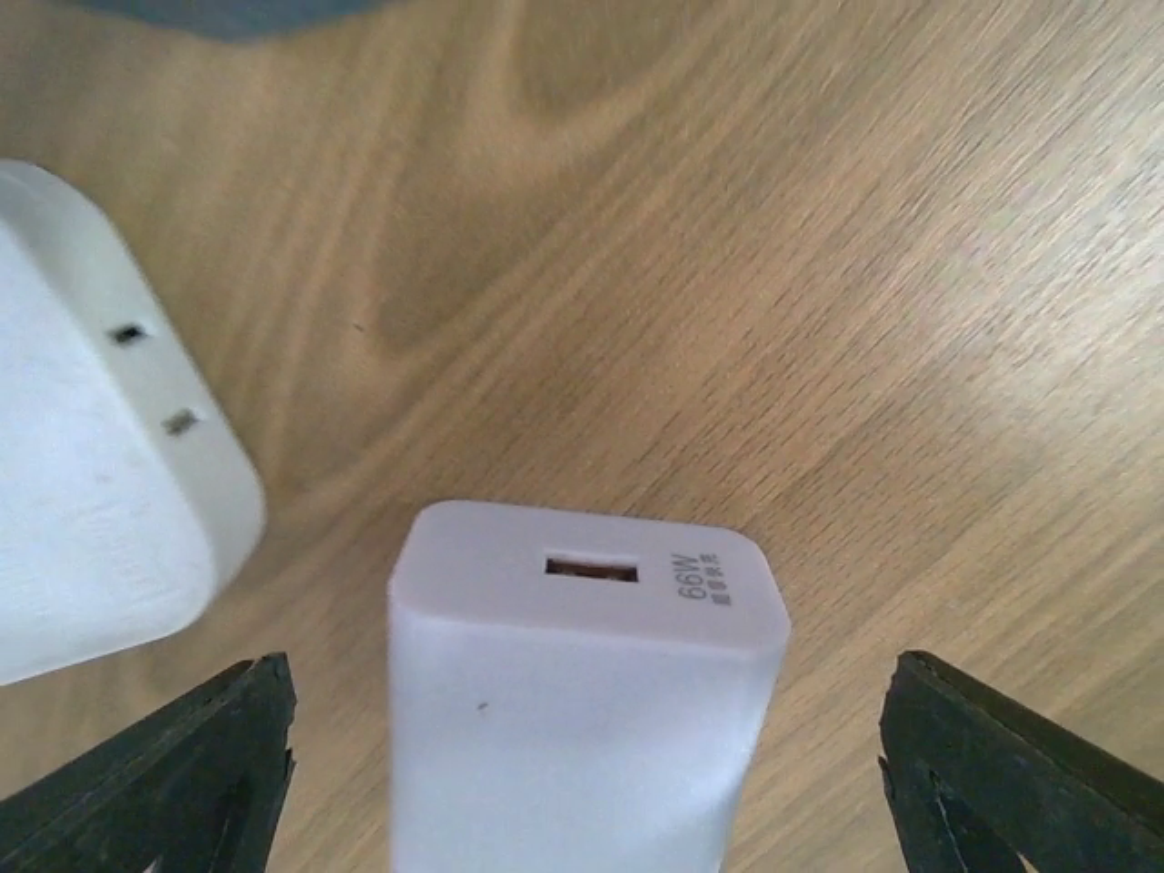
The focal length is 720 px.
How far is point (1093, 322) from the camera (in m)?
0.10
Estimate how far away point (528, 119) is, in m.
0.09
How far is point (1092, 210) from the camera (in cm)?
9.0
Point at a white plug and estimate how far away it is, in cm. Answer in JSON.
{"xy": [584, 662], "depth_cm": 8.5}
